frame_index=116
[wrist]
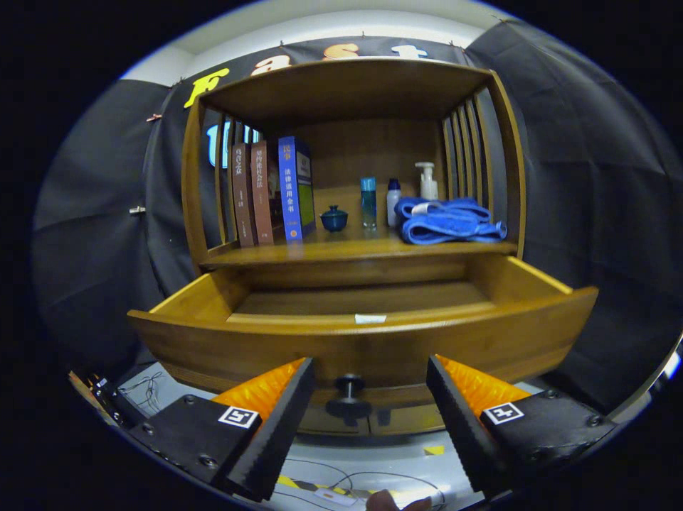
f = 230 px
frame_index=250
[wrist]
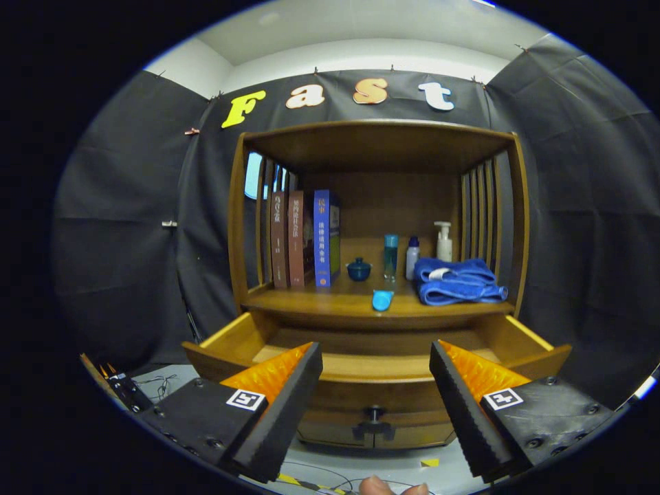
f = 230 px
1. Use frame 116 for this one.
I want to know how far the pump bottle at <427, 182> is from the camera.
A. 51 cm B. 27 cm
A
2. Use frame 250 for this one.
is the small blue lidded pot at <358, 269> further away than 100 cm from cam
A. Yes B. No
B
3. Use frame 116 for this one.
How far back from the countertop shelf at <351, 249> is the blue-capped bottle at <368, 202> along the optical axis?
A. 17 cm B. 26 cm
A
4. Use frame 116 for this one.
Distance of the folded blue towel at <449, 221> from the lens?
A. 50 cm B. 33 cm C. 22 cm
B
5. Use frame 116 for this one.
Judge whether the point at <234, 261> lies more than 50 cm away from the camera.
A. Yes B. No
B
